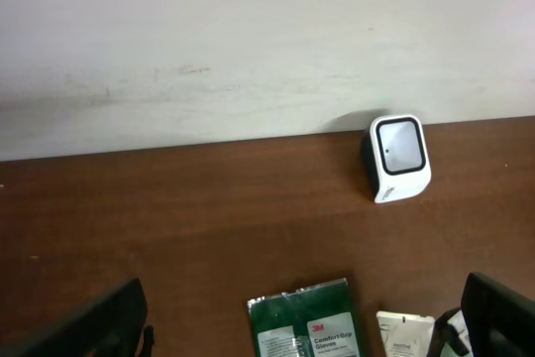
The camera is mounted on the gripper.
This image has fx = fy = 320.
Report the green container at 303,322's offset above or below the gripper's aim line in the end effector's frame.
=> down 0.293 m
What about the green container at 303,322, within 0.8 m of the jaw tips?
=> yes
